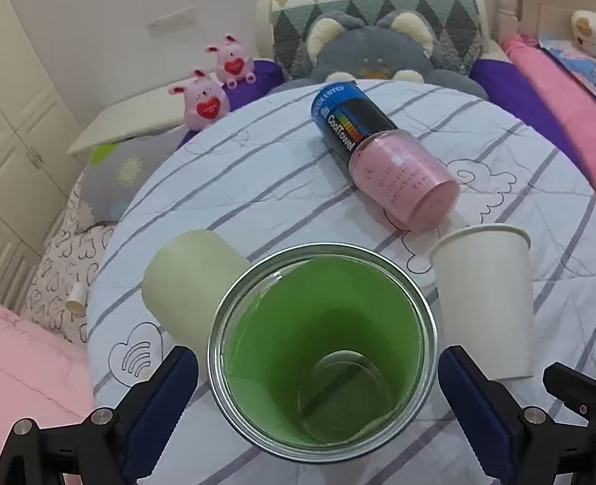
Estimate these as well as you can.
(1) What's the distance from my viewpoint to point (72, 377)? In inches, please. Number only.
Solution: 19.5
(2) What distance is the pale green cup at (189, 283) from the camera at? In inches, please. Number only.
Solution: 7.3
(3) Is there a white paper cup in view?
Solution: yes
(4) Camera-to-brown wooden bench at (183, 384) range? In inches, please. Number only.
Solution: no brown wooden bench in this image
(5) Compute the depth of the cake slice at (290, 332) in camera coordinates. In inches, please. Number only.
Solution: can't see any cake slice
